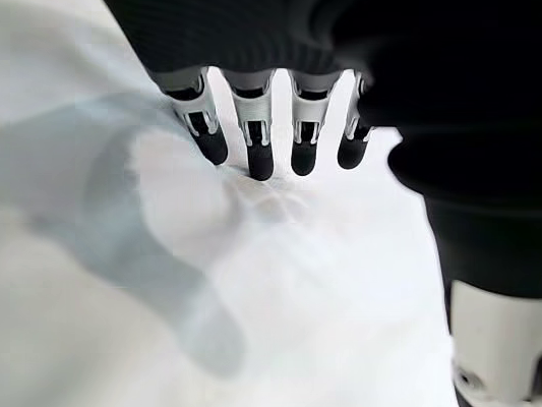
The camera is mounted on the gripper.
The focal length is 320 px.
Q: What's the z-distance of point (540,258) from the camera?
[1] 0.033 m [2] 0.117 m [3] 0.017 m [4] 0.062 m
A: [4] 0.062 m
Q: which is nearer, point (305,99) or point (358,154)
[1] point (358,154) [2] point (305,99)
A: [2] point (305,99)
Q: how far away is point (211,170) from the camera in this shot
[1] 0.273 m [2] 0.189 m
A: [2] 0.189 m
